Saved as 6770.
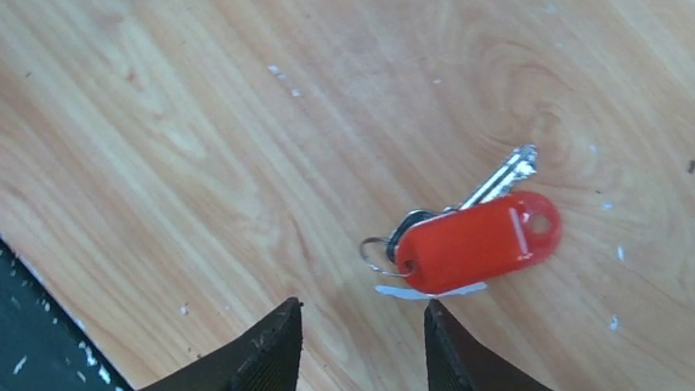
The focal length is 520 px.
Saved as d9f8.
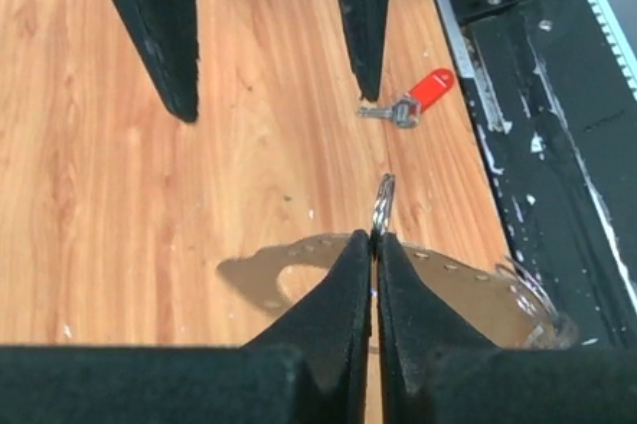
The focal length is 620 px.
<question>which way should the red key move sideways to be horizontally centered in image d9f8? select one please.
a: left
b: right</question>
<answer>a</answer>
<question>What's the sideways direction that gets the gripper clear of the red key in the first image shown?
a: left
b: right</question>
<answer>a</answer>
